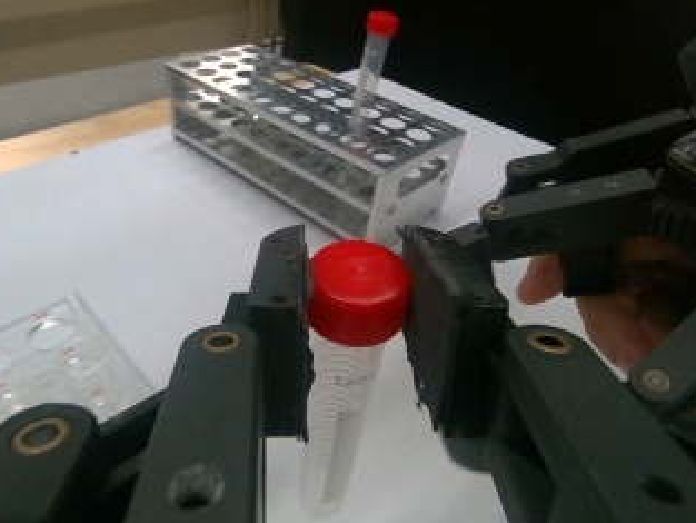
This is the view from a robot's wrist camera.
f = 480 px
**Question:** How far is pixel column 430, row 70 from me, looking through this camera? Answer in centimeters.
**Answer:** 120.3 centimeters.

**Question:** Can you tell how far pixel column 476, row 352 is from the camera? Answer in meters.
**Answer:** 0.075 meters.

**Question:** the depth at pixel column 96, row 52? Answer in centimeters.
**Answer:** 140.4 centimeters.

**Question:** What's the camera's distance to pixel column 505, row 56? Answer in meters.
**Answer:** 1.063 meters.

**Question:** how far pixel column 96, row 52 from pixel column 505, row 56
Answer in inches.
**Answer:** 46.2 inches.

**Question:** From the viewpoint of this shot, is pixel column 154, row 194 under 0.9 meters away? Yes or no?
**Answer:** Yes.

